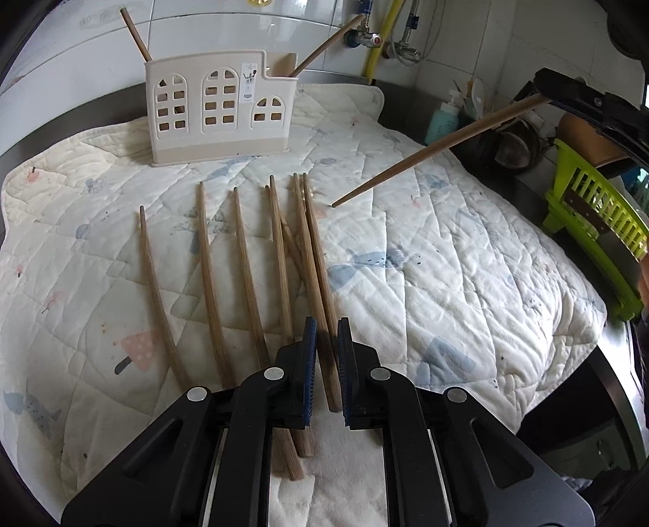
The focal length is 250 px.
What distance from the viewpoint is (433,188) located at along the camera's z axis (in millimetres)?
313

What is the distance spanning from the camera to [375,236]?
21.5cm

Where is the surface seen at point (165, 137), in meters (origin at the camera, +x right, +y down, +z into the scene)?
(-0.199, -0.154, 0.232)

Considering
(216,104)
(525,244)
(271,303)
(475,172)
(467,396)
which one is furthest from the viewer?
(475,172)

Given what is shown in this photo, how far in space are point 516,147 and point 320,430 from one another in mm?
816

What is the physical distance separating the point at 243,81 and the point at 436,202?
0.907ft

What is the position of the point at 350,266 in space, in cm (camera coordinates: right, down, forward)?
(1.7, 0.3, 18.4)

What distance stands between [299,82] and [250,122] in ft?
0.624

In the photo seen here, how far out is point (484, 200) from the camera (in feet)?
1.086

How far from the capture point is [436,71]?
480mm

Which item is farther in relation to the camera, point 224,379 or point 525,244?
point 525,244

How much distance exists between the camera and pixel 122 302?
0.408 ft

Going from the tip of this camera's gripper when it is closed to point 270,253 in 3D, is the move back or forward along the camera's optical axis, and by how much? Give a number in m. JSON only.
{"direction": "forward", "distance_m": 0.050}

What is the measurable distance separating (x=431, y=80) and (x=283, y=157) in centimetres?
53.7

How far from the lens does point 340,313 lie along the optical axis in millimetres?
154

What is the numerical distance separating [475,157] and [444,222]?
1.104ft

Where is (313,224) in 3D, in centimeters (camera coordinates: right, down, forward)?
(-1.1, -3.0, 20.0)

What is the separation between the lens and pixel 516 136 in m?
0.515

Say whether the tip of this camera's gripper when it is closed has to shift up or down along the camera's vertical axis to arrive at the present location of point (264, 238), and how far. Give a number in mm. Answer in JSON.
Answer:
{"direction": "up", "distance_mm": 53}

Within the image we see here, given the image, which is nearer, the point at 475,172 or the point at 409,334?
the point at 409,334

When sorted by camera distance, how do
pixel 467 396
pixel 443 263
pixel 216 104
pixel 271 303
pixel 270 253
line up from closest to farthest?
pixel 467 396 < pixel 271 303 < pixel 270 253 < pixel 443 263 < pixel 216 104

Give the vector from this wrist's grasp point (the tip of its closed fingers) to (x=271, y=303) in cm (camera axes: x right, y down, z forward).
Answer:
(-3.4, -1.0, 2.1)

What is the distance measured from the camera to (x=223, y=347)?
12.3 cm

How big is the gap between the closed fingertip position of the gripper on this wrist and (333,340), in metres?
0.008

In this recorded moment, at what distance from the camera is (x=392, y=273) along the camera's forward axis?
18.8cm

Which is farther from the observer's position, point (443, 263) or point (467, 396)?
point (443, 263)

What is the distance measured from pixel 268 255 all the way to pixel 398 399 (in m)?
0.138
